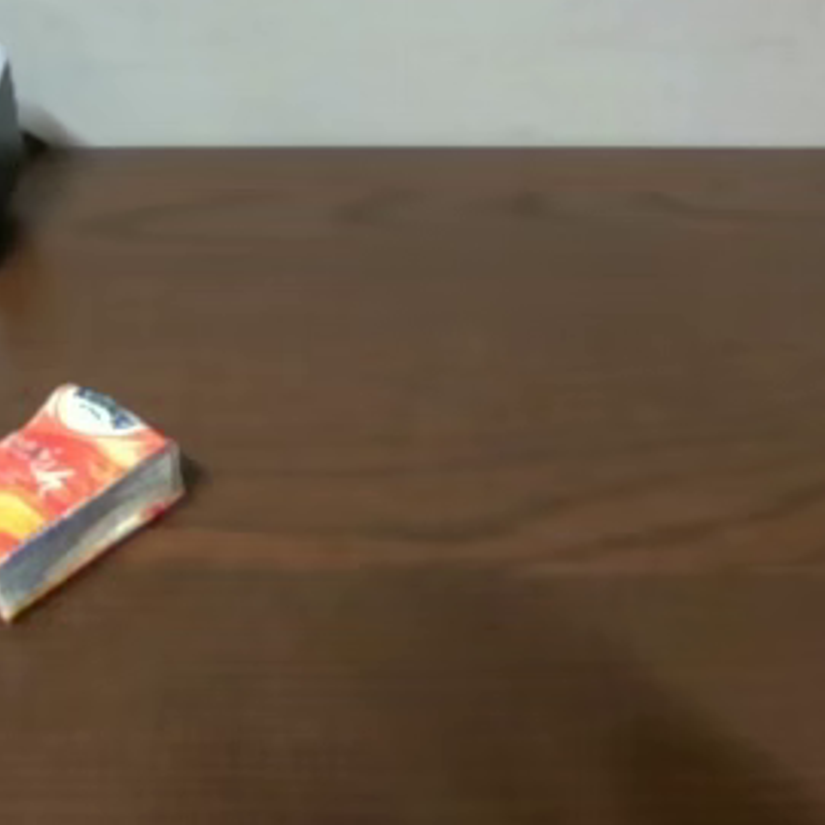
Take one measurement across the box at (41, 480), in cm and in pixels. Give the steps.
Actual size ≈ 4.7 cm
Opposite edges: (10, 435), (94, 555)
Size in pixels = √((94 − 10)² + (555 − 435)²) = 146 px
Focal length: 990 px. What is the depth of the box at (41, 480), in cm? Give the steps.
Distance from the camera = focal length × actual size / size in pixels = 990 × 4.7 / 146 = 31.9 cm
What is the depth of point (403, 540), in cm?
32.5
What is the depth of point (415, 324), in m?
0.434
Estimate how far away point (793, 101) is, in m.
0.582
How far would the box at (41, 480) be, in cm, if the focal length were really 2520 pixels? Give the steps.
Distance from the camera = focal length × actual size / size in pixels = 2520 × 4.7 / 146 = 81.1 cm
